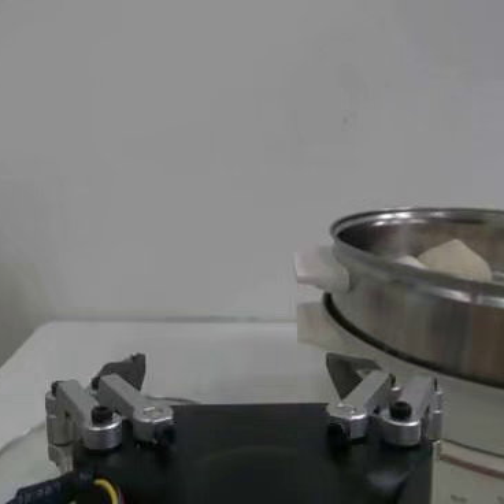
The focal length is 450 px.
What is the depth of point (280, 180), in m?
0.70
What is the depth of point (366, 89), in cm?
65.7
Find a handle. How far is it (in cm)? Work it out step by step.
Position in the image: (321, 271)
Edge pixels: (295, 269), (345, 269)
Apparent size = 345 − 295 = 50 px
True size ≈ 4.4 cm
Depth = focal length × true size ÷ apparent size = 450 × 4.4 ÷ 50 = 39.6 cm
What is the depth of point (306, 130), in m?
0.68
